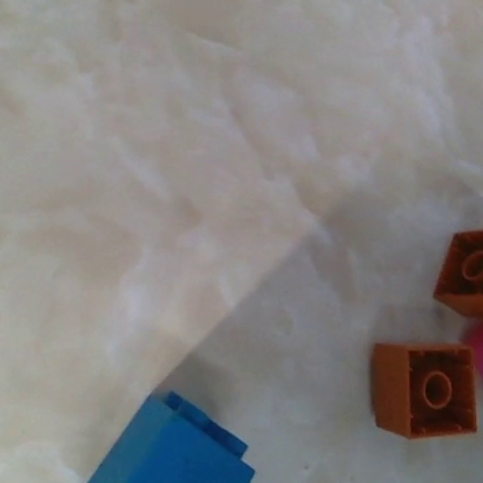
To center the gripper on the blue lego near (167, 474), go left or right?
Left, I think.
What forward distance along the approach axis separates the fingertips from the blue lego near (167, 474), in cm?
Something like 3.3 cm.
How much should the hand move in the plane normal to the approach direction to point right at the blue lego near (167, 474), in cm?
Shift 1.5 cm left and 6.0 cm down.
